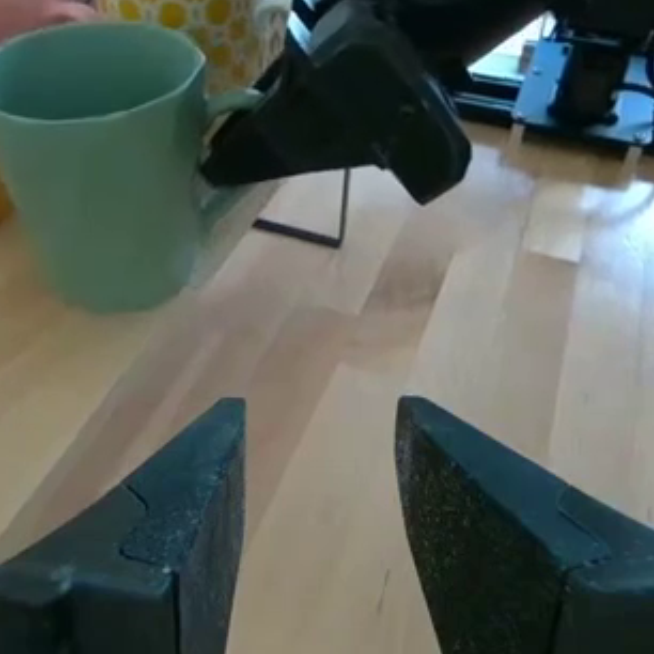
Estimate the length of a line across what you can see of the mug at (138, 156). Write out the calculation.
Actual size ≈ 11.7 cm
Opposite edges: (80, 24), (191, 274)
Size in the image = √((191 - 80)² + (274 - 24)²) = 274 px
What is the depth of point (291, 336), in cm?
49.8
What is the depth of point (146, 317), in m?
0.302
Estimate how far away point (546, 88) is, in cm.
70.2
